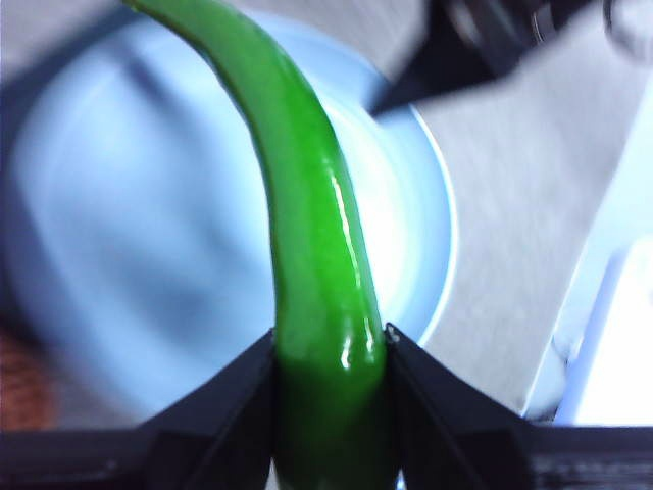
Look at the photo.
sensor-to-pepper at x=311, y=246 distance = 110 millimeters.
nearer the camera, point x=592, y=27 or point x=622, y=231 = Point x=622, y=231.
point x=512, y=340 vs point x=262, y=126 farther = Point x=512, y=340.
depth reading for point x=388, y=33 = 416 millimeters.
